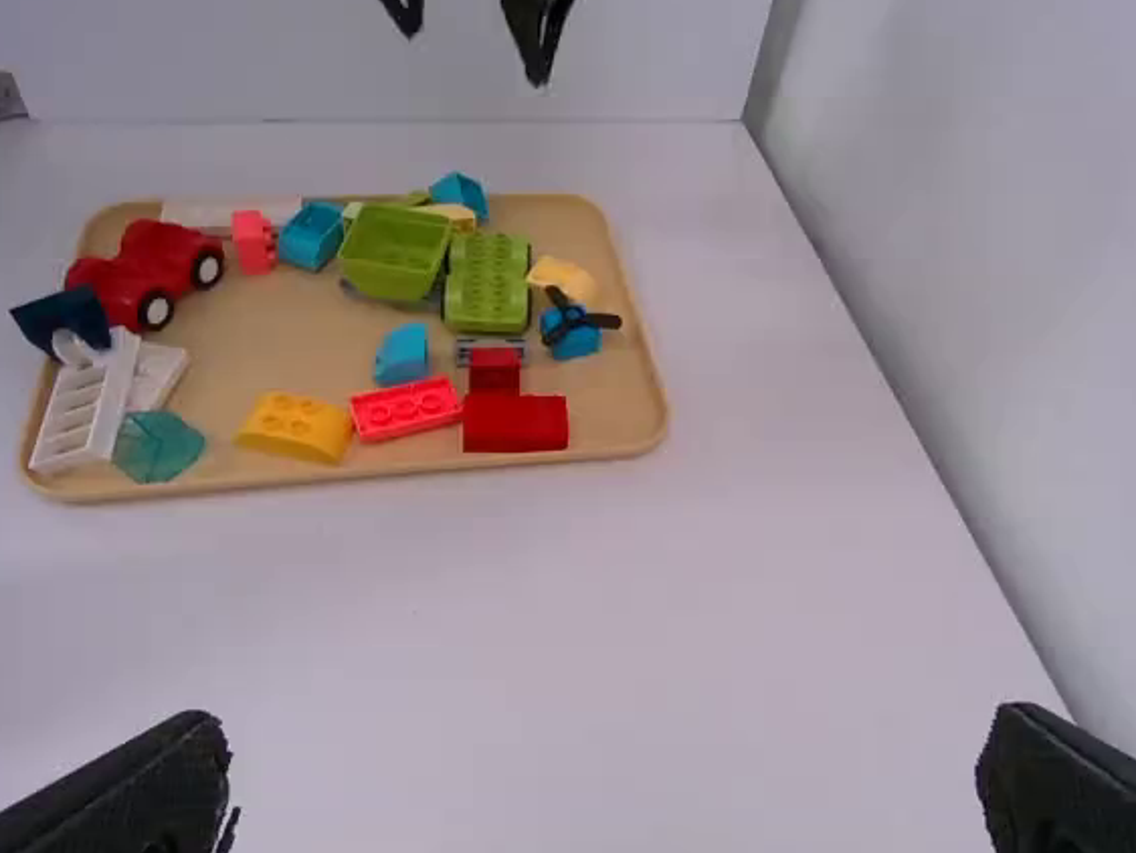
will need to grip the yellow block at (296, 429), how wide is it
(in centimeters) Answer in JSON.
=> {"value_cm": 3.6}
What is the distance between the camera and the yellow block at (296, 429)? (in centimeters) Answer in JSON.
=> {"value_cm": 45.9}
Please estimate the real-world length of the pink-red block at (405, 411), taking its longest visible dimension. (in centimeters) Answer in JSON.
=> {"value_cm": 6.6}
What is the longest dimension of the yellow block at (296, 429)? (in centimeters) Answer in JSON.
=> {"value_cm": 5.9}
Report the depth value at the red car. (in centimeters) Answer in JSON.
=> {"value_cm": 51.2}
